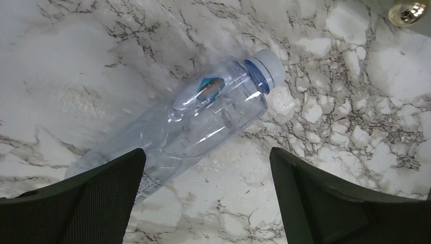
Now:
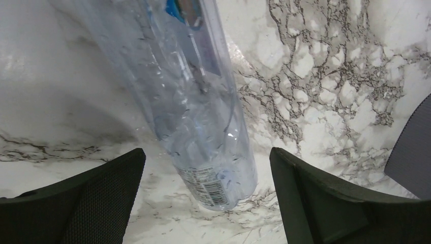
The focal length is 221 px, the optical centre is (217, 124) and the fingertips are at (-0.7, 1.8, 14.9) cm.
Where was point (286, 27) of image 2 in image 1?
[295, 86]
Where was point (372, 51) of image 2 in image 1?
[379, 101]
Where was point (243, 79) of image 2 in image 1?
[262, 123]
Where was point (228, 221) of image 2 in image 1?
out of view
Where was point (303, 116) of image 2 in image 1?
[317, 154]
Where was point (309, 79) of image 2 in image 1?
[319, 124]
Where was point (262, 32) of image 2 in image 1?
[275, 90]
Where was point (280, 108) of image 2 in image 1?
[295, 147]
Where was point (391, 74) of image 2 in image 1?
[404, 120]
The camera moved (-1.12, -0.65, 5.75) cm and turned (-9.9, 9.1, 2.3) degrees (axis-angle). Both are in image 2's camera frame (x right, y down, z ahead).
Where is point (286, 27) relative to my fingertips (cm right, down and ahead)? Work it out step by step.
Match in image 1: (295, 86)
Lens distortion: small
Corrected for the turn = (295, 86) rotated by (9.9, -9.1, -2.3) degrees = (258, 45)
Parallax in x = 258 - 286 = -28 px
Pixels from centre = 258 - 217 = 41 px
Depth = (focal length * move right - pixels from centre * move ahead) / parallax = (221 * (-1.12) - 41 * 5.75) / (-28) = (-247.52 - 235.75) / (-28) = -483.27 / (-28) = 17.3 cm
Right of the camera = (x - centre x) * depth / focal length = (286 - 217) * 17.3 / 221 = 5.4 cm
Down from the camera = (y - centre y) * depth / focal length = (27 - 124) * 17.3 / 221 = -7.6 cm
Offset = (right, down, depth) - fingertips = (5.4, -7.6, 17.3) - (-0.7, 1.8, 14.9) = (6.1, -9.4, 2.4) cm
If I closed now, would that point be between the fingertips? no
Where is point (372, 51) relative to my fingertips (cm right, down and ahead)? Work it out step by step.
Match in image 1: (379, 101)
Lens distortion: small
Corrected for the turn = (379, 101) rotated by (9.9, -9.1, -2.3) degrees = (333, 60)
Parallax in x = 333 - 372 = -39 px
Pixels from centre = 333 - 217 = 116 px
Depth = (focal length * move right - pixels from centre * move ahead) / parallax = (221 * (-1.12) - 116 * 5.75) / (-39) = (-247.52 - 667) / (-39) = -914.52 / (-39) = 23.4 cm
Right of the camera: about 16.6 cm
Down from the camera: about -7.9 cm
Offset = (right, down, depth) - fingertips = (16.6, -7.9, 23.4) - (-0.7, 1.8, 14.9) = (17.3, -9.7, 8.5) cm
If I closed now, would that point be between the fingertips? no
